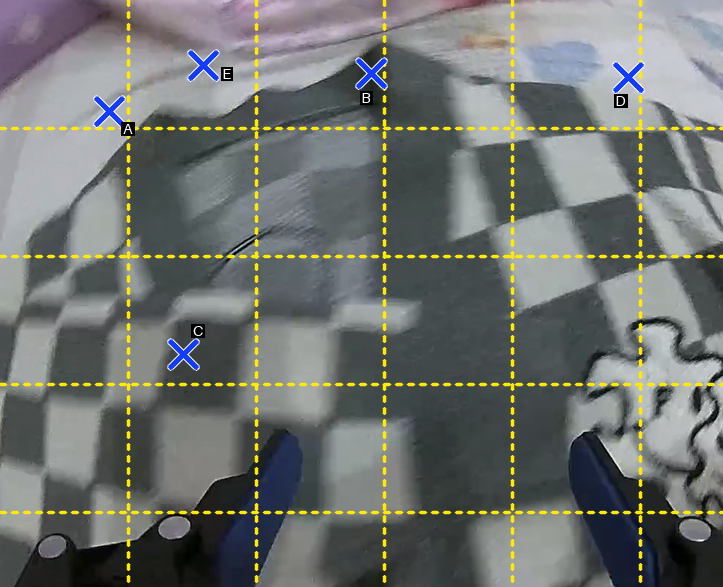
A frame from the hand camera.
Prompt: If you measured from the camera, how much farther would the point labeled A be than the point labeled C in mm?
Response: The extra depth of the point labeled A over the point labeled C is 100mm.

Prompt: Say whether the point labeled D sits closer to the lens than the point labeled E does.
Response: yep

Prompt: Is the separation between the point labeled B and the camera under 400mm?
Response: yep

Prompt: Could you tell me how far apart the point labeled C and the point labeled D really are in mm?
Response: The Euclidean distance from the point labeled C to the point labeled D measures 345mm.

